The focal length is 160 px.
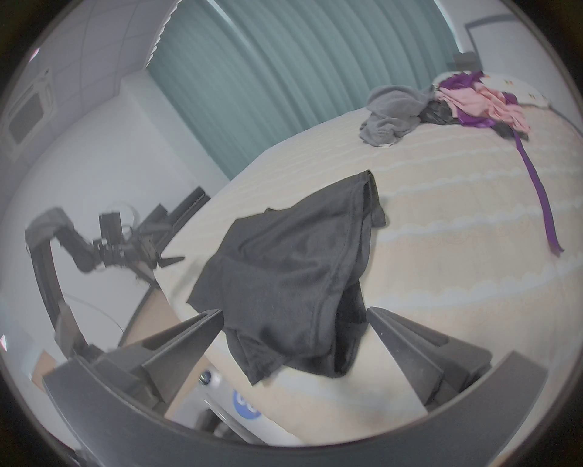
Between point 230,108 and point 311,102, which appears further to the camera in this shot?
point 230,108

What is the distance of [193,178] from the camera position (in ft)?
7.00

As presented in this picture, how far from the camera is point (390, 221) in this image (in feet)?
0.55

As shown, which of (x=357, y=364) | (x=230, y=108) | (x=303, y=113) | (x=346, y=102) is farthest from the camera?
(x=230, y=108)

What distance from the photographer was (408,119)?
283 millimetres

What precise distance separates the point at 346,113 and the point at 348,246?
4.152 ft

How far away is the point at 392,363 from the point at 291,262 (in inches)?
5.28

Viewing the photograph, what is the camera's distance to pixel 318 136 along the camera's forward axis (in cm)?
70.6

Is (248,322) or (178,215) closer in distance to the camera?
(248,322)

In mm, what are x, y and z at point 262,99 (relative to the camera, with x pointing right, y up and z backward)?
(-311, 1448, -1367)

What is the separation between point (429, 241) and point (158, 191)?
2662mm

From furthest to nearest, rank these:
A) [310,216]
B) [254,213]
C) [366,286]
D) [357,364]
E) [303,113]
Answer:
[303,113]
[254,213]
[310,216]
[366,286]
[357,364]

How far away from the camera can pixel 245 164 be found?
7.225 ft

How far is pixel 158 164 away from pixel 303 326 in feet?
8.88

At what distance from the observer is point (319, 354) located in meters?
0.10

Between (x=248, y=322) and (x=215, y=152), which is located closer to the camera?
(x=248, y=322)

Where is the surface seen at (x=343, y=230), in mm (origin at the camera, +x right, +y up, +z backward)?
(60, 4, -176)

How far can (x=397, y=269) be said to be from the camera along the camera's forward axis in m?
0.13

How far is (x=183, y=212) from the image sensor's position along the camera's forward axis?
203.1 centimetres

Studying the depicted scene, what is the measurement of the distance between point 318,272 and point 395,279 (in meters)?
0.07

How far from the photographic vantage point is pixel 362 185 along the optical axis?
166 mm

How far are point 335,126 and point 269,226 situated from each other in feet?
2.63

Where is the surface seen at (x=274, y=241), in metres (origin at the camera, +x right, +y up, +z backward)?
(-0.024, -0.010, -0.221)
